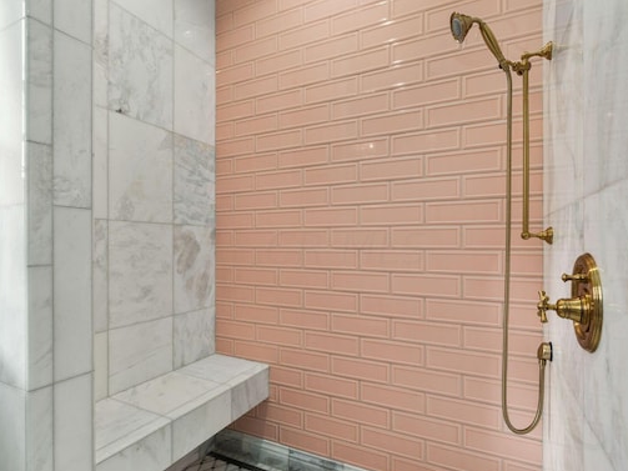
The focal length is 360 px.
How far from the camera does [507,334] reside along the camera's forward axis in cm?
116

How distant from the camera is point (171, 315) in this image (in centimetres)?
182

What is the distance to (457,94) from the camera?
54.1 inches

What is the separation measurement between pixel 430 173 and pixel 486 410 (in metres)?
0.95

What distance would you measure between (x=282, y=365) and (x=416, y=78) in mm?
1458

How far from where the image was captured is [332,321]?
164cm

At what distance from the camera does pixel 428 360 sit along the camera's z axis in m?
1.41

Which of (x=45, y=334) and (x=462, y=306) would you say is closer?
(x=45, y=334)

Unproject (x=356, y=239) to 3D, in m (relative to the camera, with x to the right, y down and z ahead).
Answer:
(0.20, 0.02, 1.59)

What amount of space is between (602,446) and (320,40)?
1779mm

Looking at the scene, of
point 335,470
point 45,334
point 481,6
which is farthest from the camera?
point 335,470

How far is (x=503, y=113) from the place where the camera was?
1284 mm

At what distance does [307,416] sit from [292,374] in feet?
0.69

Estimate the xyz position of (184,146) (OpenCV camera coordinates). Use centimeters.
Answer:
(-65, -45, 191)

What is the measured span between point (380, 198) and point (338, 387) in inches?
34.8

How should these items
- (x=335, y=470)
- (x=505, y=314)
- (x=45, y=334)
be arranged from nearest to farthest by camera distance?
1. (x=45, y=334)
2. (x=505, y=314)
3. (x=335, y=470)

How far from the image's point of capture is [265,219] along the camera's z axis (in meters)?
1.87

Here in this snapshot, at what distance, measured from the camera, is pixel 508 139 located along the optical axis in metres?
1.13

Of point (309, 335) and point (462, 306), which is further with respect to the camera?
point (309, 335)

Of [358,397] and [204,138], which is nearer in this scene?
[358,397]

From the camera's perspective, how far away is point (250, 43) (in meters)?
1.94

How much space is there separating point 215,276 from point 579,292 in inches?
69.2

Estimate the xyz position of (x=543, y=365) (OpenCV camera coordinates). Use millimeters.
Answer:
(716, 405, 1036)
